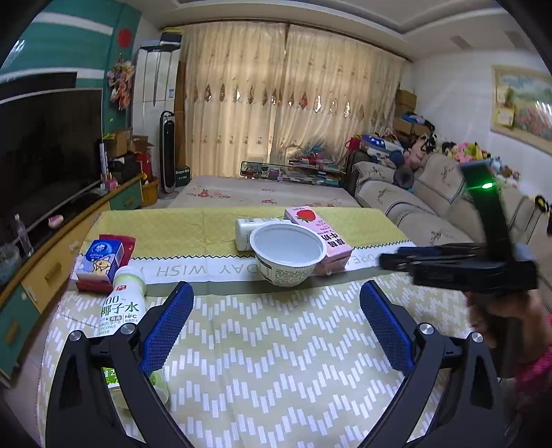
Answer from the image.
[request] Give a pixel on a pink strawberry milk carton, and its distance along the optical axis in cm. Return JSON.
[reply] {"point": [321, 238], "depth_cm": 26.7}
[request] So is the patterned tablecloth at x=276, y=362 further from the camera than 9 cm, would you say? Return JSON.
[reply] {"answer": true}
